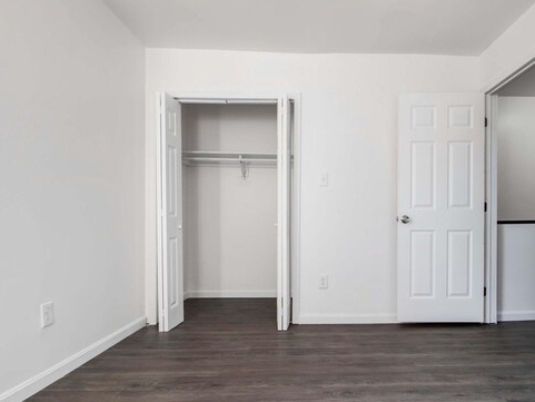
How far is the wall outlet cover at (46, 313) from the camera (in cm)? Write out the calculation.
Edge pixels: (46, 302), (47, 327)
Real span ≈ 14.4 cm
Span in the image = √((47 − 46)² + (327 − 302)²) = 25 px
Focal length ≈ 300 px
Distance from the camera = focal length × real span / span in the image = 300 × 14.4 / 25 = 172.8 cm
